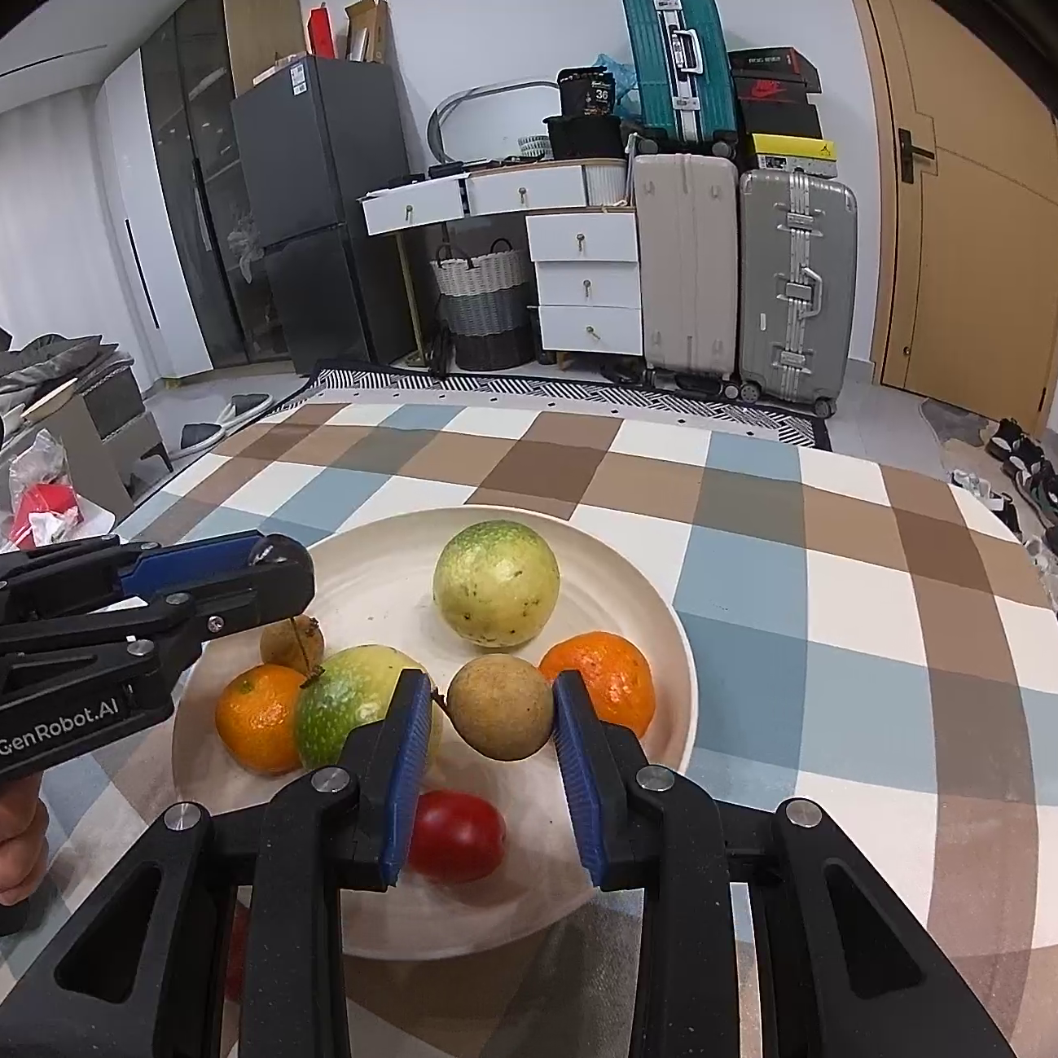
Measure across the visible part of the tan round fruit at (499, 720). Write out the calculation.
Physical size ≈ 2.5 cm
Edges: (499, 654), (499, 760)
Size in pixels = 760 - 654 = 106 px
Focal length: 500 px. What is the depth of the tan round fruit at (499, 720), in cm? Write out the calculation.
Distance from the camera = focal length * physical size / size in pixels = 500 * 2.5 / 106 = 11.8 cm
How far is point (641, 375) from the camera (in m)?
1.644
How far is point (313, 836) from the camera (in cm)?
6.4
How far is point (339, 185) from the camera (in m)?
1.543
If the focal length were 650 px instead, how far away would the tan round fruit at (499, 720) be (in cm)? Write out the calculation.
Distance from the camera = focal length * physical size / size in pixels = 650 * 2.5 / 106 = 15.3 cm
